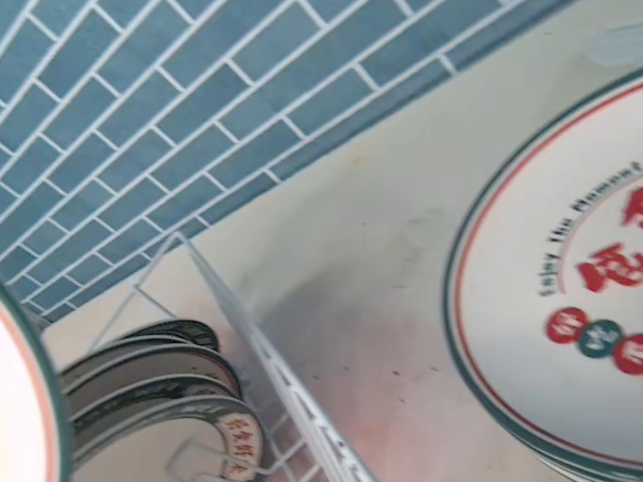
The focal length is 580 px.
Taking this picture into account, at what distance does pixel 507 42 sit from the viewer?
0.552 m

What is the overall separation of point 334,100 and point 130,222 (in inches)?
12.97

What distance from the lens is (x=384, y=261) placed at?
1.501ft

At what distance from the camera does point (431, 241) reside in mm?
438

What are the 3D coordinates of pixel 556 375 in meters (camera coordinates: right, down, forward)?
(0.099, 0.056, 0.277)

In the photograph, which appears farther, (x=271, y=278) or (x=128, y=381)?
(x=271, y=278)

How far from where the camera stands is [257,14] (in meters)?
0.542

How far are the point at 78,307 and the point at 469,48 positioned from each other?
65.3 centimetres

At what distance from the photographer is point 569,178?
0.336 metres

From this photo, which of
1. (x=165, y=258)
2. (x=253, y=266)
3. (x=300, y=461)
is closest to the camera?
(x=300, y=461)

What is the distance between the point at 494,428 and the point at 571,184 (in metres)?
0.126

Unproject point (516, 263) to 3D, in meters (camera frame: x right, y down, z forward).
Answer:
(0.096, 0.012, 0.325)

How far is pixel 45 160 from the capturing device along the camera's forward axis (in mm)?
690

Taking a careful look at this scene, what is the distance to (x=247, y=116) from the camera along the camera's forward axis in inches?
24.55

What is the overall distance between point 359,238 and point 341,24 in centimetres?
18.9

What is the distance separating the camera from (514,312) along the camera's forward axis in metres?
0.309

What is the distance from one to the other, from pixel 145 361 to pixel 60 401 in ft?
0.505

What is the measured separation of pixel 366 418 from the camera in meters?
0.380

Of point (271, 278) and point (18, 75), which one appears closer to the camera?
point (271, 278)

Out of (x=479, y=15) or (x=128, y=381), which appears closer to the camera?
(x=128, y=381)

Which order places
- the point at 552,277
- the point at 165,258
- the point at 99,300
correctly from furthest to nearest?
the point at 99,300 → the point at 165,258 → the point at 552,277

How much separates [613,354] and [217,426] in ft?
0.677

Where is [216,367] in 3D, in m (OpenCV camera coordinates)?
(-0.072, 0.080, 0.377)
